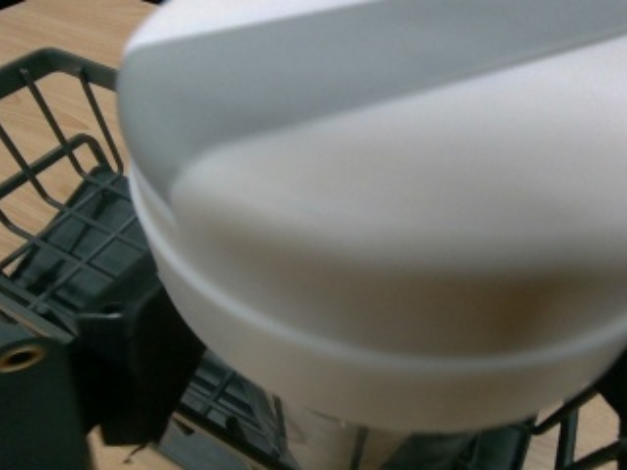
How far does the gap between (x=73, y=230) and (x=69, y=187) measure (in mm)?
75

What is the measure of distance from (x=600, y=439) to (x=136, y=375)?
19.2 cm

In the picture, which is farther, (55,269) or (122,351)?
(55,269)

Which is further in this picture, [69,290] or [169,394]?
[69,290]

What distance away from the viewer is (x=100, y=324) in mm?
64

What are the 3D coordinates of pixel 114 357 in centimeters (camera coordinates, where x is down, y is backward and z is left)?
(1.8, -6.6, 3.0)

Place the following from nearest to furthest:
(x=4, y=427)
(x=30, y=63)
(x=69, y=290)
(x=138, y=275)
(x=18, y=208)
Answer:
(x=4, y=427) → (x=138, y=275) → (x=30, y=63) → (x=69, y=290) → (x=18, y=208)

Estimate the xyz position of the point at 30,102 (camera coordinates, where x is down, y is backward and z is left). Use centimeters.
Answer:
(-10.2, -33.7, 21.7)

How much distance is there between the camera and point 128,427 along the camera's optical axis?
2.72 inches

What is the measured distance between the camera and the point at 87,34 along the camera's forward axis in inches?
16.40

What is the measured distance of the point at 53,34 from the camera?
0.416m

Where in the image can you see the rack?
(22,187)

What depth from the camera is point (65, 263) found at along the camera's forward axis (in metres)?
0.203

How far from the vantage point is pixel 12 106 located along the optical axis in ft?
1.094

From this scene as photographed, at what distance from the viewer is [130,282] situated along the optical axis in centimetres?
7.1

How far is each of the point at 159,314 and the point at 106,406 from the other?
0.016 m

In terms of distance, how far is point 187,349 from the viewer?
0.081m
